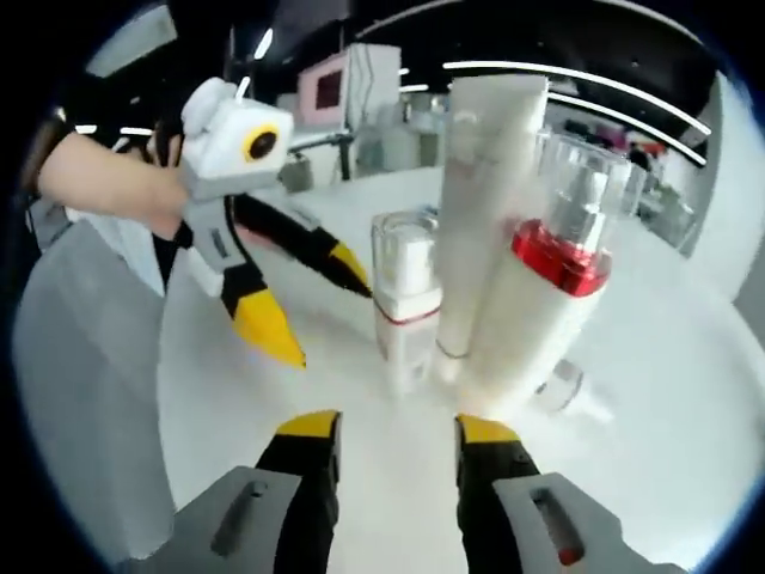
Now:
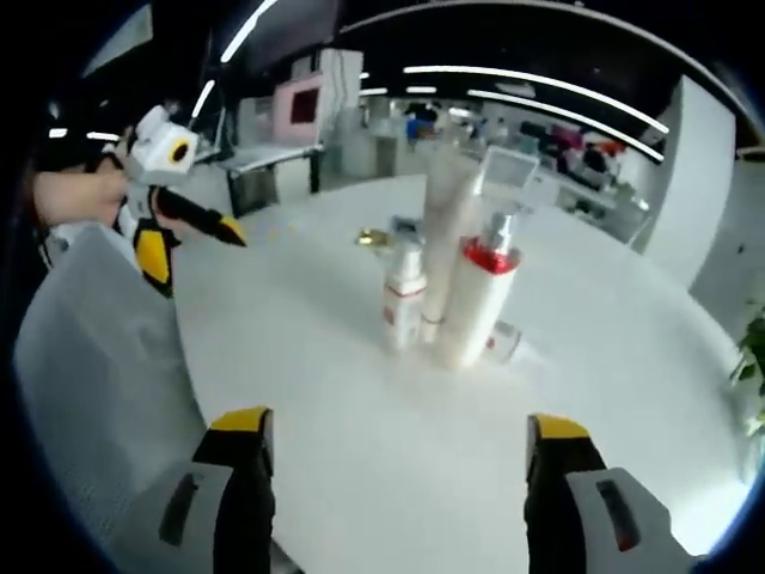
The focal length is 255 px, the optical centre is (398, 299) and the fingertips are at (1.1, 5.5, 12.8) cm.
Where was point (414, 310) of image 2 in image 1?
[420, 341]
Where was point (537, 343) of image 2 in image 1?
[602, 391]
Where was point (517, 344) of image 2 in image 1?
[577, 391]
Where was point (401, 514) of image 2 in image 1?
out of view
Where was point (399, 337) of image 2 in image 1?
[398, 378]
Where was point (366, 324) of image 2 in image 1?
[357, 357]
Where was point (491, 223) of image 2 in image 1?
[571, 188]
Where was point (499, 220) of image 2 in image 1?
[584, 184]
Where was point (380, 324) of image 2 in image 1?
[375, 358]
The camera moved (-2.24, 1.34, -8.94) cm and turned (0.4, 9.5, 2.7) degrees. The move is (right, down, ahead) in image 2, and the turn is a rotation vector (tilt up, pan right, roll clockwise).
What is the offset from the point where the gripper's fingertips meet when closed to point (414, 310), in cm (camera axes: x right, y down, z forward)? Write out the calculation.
Same point in image 1: (420, 341)
Lens distortion: small
Without the rotation = (420, 341) rotated by (-0.4, -9.5, -2.7) degrees = (380, 343)
Disparity in x = 380 - 414 = -34 px
Pixels from centre = 380 - 398 = -18 px
Depth = (focal length × move right - pixels from centre × move ahead) / disparity = (255 × (-2.24) - (-18) × (-8.94)) / (-34) = (-571.2 - 160.92) / (-34) = -732.12 / (-34) = 21.5 cm
Right of the camera = (x - centre x) × depth / focal length = (414 - 398) × 21.5 / 255 = 1.3 cm
Down from the camera = (y - centre y) × depth / focal length = (310 - 299) × 21.5 / 255 = 0.9 cm
From the fingertips = (right, down, depth) - fingertips = (1.3, 0.9, 21.5) - (1.1, 5.5, 12.8) = (0.2, -4.6, 8.7) cm
Between the fingers? no
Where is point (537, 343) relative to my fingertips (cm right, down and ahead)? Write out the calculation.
Same point in image 1: (602, 391)
Lens distortion: too large to triangulate
Estimated depth ≈ 27.9 cm
Right of the camera ≈ 17.2 cm
Down from the camera ≈ 5.4 cm
From the fingertips = (right, down, depth) - fingertips = (17.2, 5.4, 27.9) - (1.1, 5.5, 12.8) = (16.1, -0.1, 15.1) cm
Between the fingers? no
